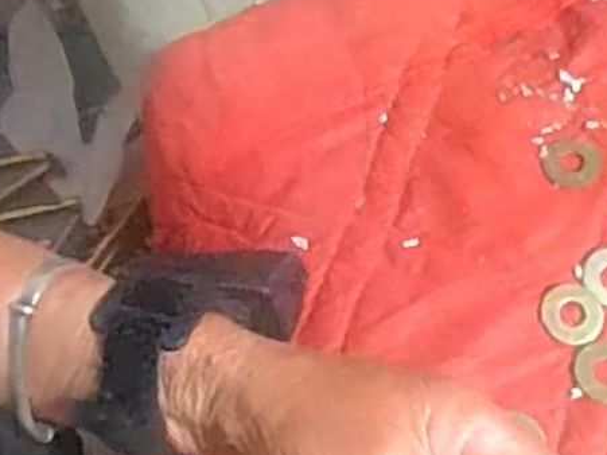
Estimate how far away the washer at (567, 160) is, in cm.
40.0
